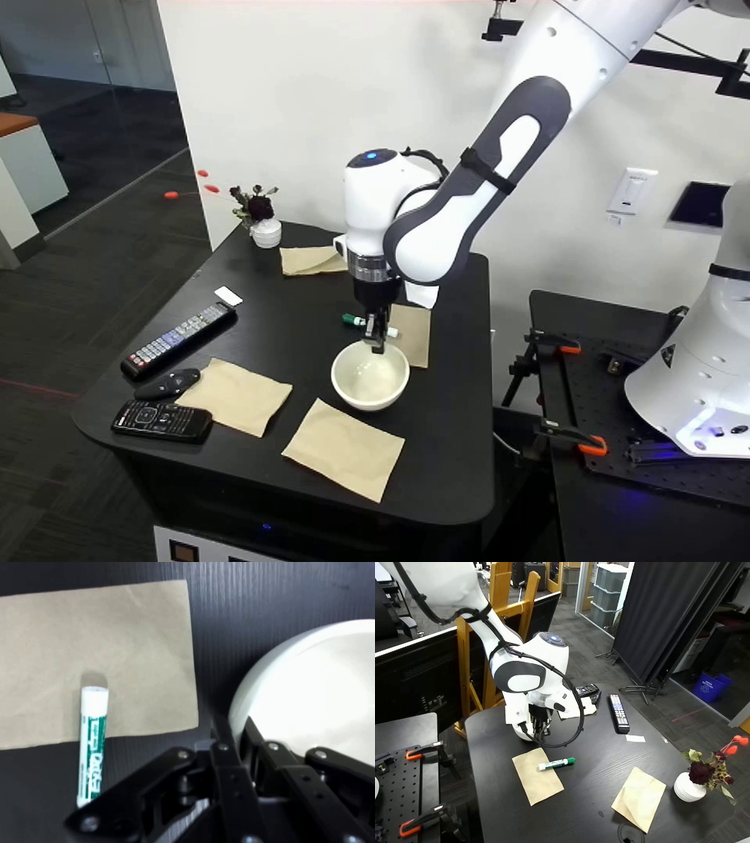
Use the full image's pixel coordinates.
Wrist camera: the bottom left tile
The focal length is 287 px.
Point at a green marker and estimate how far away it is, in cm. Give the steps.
Pixel: (92, 749)
Edges: (80, 746), (103, 748)
Size in pixels = √((103 - 80)² + (748 - 746)²) = 23 px
True size ≈ 1.7 cm
Distance from the camera = focal length · true size / size in pixels = 287 · 1.7 / 23 = 21.2 cm
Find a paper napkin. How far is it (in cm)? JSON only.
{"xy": [75, 652], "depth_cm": 20.3}
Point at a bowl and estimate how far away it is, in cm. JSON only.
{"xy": [339, 686], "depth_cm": 18.0}
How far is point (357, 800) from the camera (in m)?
0.108
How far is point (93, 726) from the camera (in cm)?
19.9
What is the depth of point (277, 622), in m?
0.204
